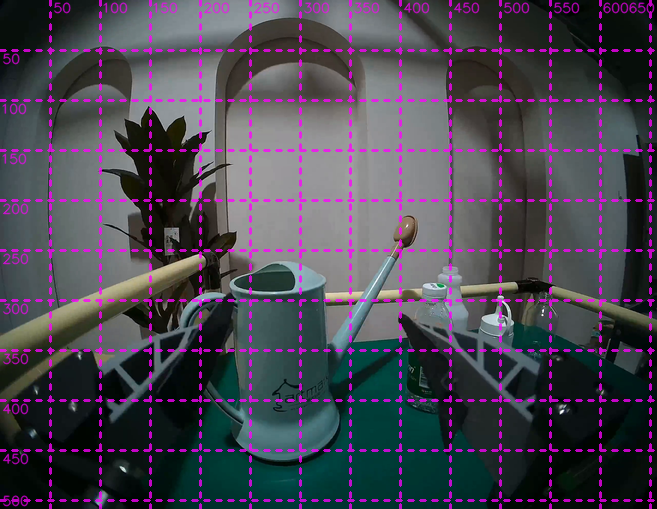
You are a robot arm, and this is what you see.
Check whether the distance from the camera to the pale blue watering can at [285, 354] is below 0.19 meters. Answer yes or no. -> No
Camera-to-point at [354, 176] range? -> Depth: 1.5 meters.
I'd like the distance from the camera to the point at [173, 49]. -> Approximately 1.1 meters.
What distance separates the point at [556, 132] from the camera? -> About 1.4 meters.
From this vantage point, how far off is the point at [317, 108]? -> 1.4 meters, roughly.
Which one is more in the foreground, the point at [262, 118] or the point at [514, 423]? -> The closer one is the point at [514, 423].
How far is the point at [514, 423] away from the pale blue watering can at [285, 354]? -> About 0.2 meters.
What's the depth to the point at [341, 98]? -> Looks like 1.4 meters.
